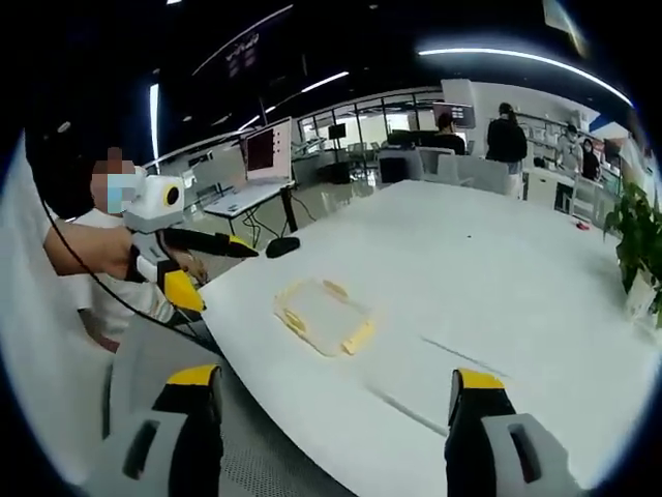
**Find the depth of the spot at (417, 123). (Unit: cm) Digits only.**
423.0

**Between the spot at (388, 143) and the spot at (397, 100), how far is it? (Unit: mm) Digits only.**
1298

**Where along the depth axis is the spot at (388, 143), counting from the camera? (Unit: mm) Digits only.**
4395

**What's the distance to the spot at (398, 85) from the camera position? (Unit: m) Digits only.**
3.710

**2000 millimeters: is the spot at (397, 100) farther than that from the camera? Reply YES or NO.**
YES

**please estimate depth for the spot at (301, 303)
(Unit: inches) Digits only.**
15.9

